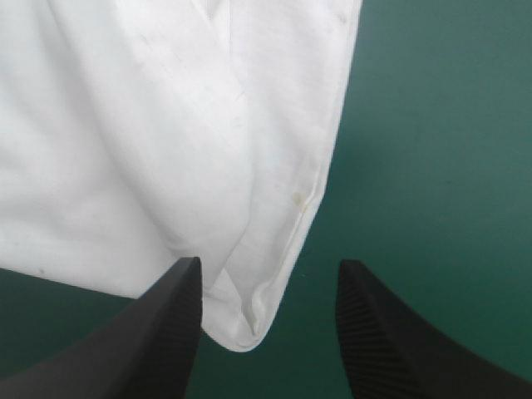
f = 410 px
**Question:** fingers -> the cloth at (167, 125): lateral, vertical, depth?
**Answer:** left by 1.6 in; up by 1.4 in; forward by 2.2 in

